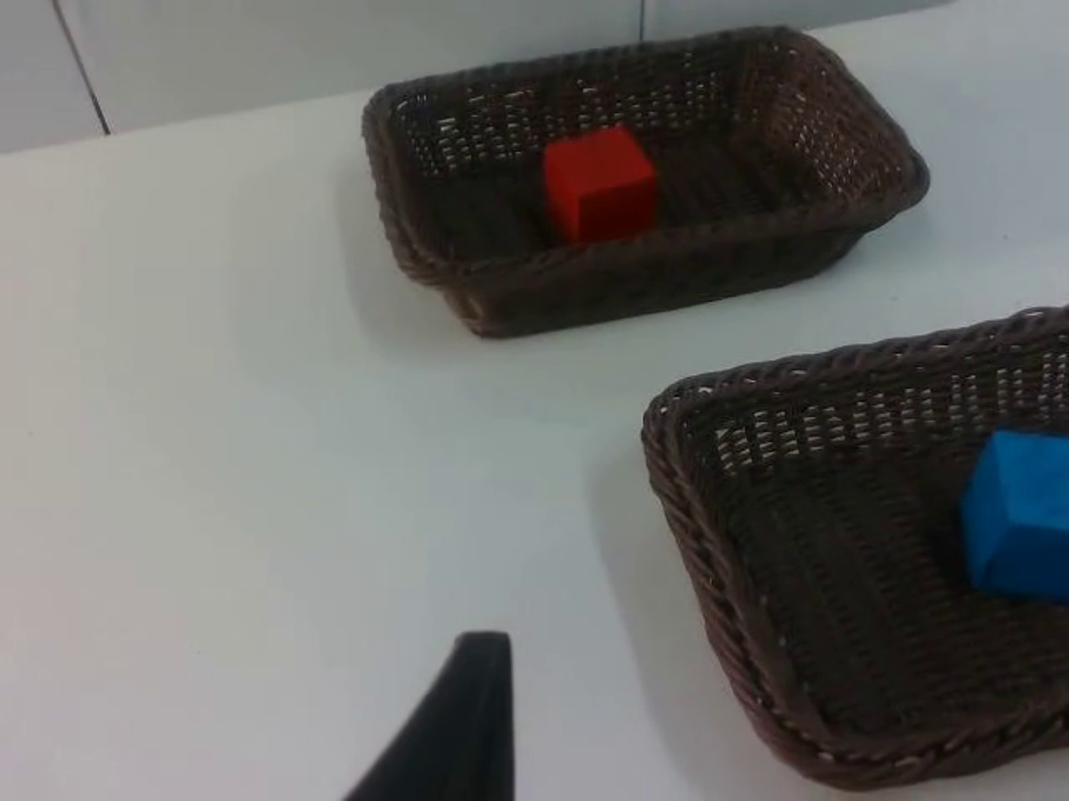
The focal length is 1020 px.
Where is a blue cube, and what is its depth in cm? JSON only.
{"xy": [1014, 504], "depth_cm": 41.6}
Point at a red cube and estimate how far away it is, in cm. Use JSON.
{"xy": [598, 174], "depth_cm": 56.2}
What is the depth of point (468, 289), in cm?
51.2
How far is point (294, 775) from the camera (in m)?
0.41
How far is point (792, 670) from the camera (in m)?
0.43
